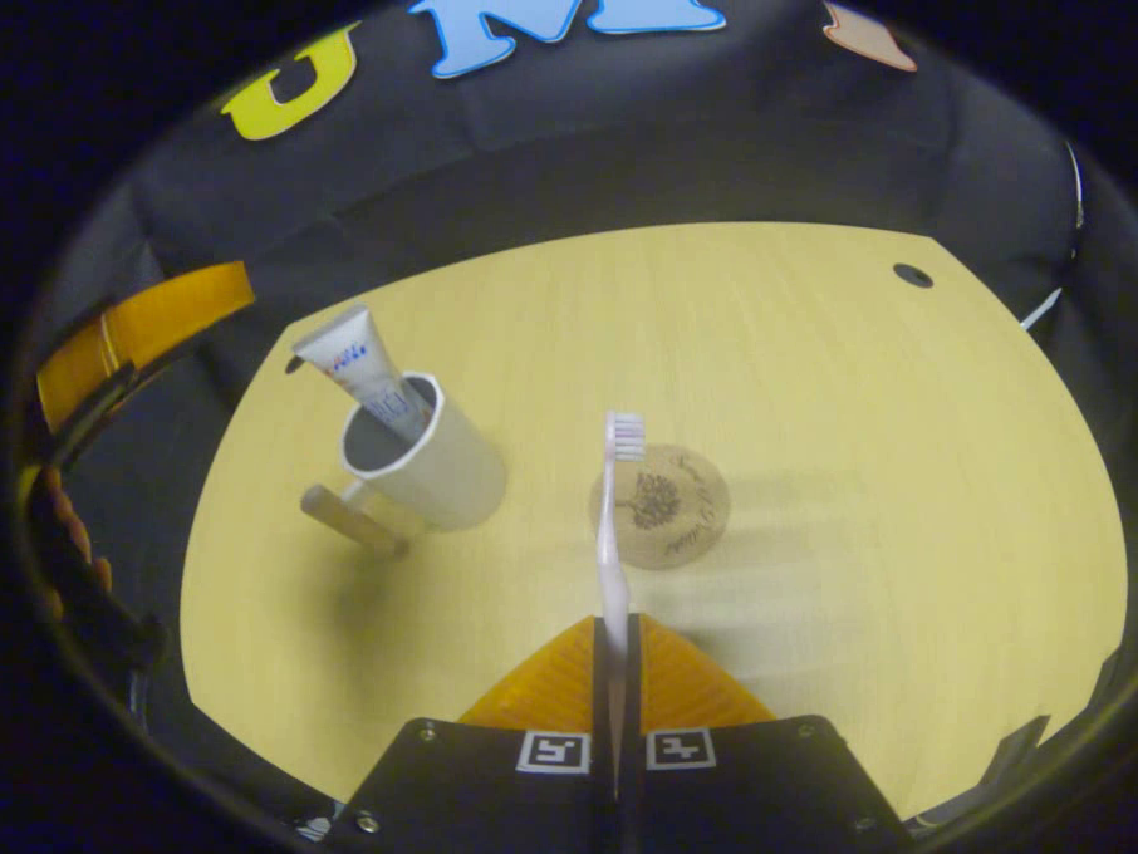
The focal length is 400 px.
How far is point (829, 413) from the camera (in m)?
0.286
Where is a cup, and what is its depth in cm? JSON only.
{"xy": [440, 475], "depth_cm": 21.7}
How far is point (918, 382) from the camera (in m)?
0.285
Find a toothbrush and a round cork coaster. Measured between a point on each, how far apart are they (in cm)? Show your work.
Toothbrush: pixel (623, 425), depth ≈ 16.6 cm
Round cork coaster: pixel (673, 504), depth ≈ 26.4 cm
Offset in the image plane ≈ 6.0 cm
Depth offset = 26.4 − 16.6 = 9.8 cm
Straight-line distance = √(offset in the image plane² + depth offset²) = √(6.0² + 9.8²) = 11.5 cm
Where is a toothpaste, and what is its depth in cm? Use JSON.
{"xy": [344, 349], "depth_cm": 16.1}
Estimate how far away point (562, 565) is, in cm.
26.0
